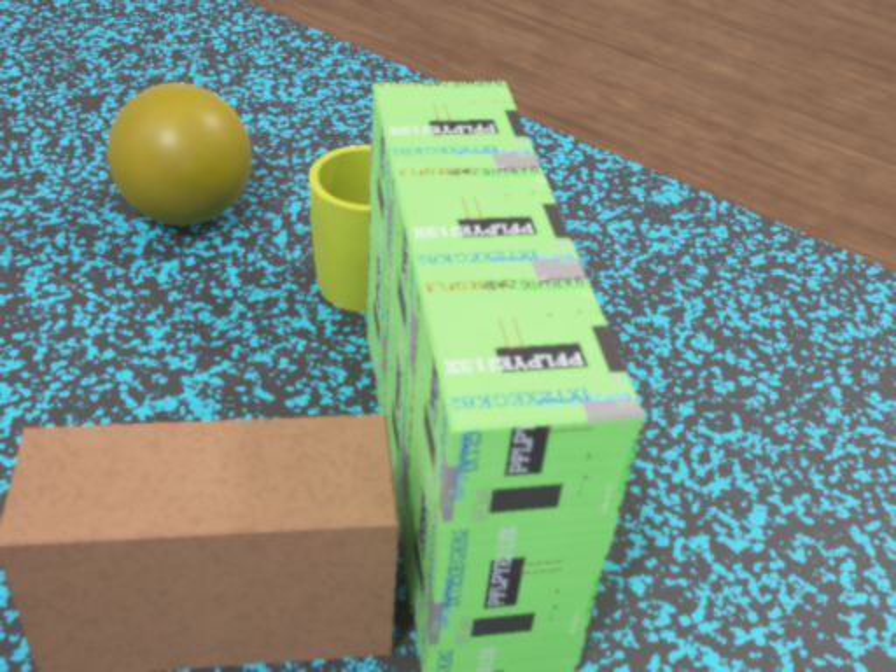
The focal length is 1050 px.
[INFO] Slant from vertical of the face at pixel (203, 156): 27°
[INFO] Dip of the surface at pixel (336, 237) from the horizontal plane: 88°
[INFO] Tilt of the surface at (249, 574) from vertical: 0°
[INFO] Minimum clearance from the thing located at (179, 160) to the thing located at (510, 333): 86 mm
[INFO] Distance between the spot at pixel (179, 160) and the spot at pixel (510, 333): 225 mm
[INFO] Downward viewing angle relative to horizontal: 41°
